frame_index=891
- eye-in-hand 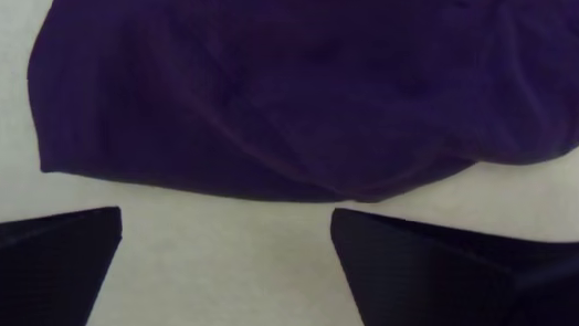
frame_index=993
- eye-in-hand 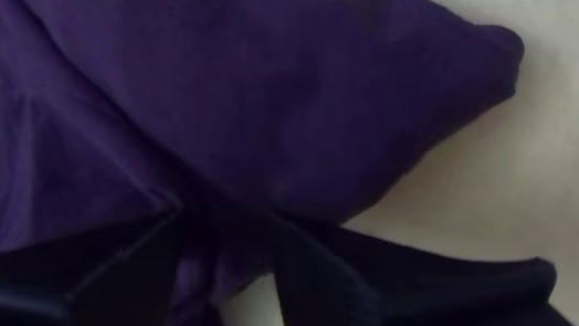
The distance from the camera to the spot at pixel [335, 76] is 10.4 centimetres.
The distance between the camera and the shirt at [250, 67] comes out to 11.0 centimetres.
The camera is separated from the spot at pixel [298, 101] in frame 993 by 10.9 centimetres.
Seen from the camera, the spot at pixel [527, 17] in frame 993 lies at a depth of 10.1 centimetres.
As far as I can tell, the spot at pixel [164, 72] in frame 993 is 11.8 centimetres from the camera.
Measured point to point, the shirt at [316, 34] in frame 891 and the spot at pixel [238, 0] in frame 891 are 3.5 centimetres apart.
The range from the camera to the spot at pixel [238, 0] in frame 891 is 14.2 centimetres.
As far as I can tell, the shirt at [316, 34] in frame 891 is 14.8 centimetres from the camera.
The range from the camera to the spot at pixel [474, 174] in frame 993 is 11.8 centimetres.
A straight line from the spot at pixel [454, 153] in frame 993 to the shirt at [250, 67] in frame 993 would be 7.3 centimetres long.
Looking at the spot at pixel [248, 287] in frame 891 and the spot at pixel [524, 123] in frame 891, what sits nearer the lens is the spot at pixel [524, 123] in frame 891.
